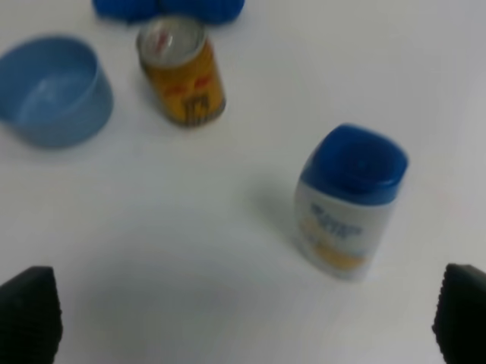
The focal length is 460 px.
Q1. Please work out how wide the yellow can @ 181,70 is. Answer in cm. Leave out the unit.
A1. 6.0

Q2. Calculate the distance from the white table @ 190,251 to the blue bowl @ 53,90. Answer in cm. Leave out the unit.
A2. 24.2

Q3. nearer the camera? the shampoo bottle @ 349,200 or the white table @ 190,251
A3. shampoo bottle

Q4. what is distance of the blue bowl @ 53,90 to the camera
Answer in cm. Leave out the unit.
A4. 49.1

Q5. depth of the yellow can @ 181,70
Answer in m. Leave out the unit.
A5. 0.385

